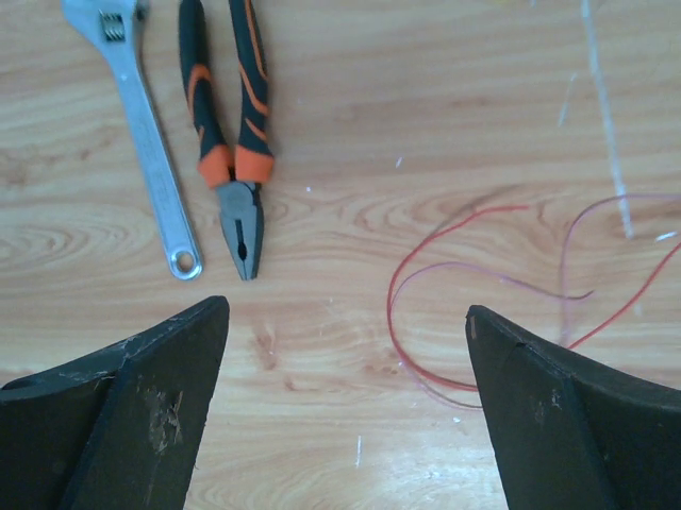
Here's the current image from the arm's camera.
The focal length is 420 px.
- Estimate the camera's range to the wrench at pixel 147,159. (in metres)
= 0.306
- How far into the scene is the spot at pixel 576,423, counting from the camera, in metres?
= 0.076
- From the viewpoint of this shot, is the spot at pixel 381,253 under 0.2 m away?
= no
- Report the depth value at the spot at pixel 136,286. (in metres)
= 0.321
